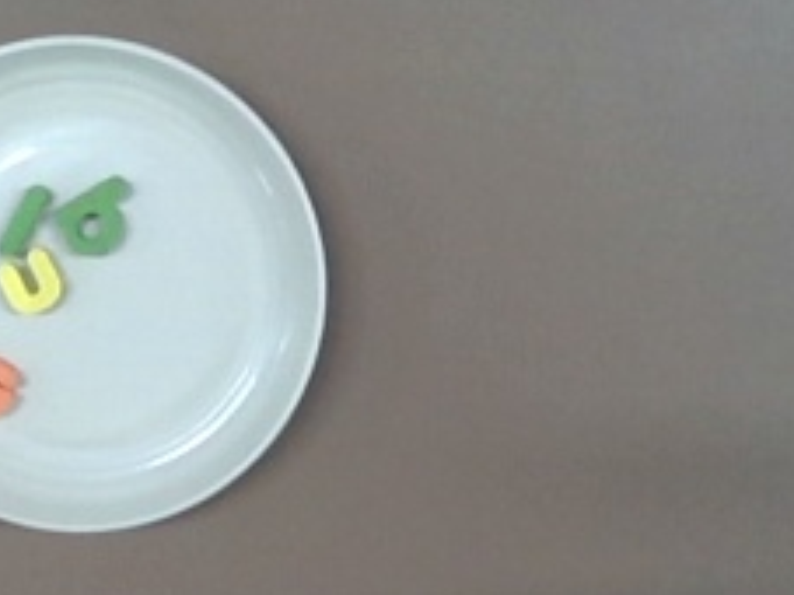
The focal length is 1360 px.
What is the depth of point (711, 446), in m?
0.58
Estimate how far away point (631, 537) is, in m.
0.59
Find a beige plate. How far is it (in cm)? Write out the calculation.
Location: (194, 369)
Opposite edges: (76, 36), (76, 530)
Apparent size = 530 - 36 = 494 px
Real size: about 20.0 cm
Distance = focal length * real size / apparent size = 1360 * 20.0 / 494 = 55.1 cm
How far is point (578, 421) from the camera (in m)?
0.58
